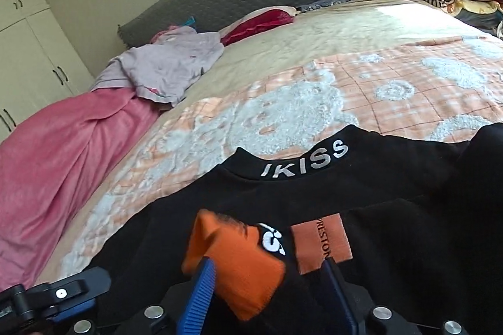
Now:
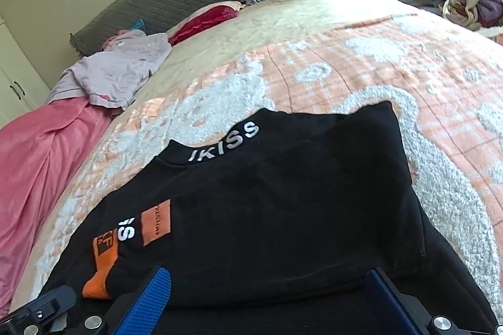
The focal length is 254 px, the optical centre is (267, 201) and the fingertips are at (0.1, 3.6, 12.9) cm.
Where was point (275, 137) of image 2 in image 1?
[370, 162]
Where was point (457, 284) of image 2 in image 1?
out of view
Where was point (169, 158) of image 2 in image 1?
[237, 169]
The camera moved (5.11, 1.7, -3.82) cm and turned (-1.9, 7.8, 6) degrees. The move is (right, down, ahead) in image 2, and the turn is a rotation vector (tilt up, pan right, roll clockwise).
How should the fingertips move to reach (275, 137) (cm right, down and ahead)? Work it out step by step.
In image 1: (370, 162)
Lens distortion: too large to triangulate
Estimated depth ≈ 26.4 cm
Right of the camera ≈ 0.8 cm
Down from the camera ≈ -6.8 cm
From the fingertips = (right, down, depth) − fingertips = (0.8, -6.8, 26.4) − (0.1, 3.6, 12.9) = (0.7, -10.4, 13.5) cm
Between the fingers? no
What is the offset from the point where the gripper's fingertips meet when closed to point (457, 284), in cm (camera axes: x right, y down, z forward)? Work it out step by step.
In image 1: out of view, so can't triangulate
Estimated depth ≈ 11.1 cm
Right of the camera ≈ 11.1 cm
Down from the camera ≈ 4.9 cm
From the fingertips = (right, down, depth) − fingertips = (11.1, 4.9, 11.1) − (0.1, 3.6, 12.9) = (11.0, 1.3, -1.8) cm
Between the fingers? no
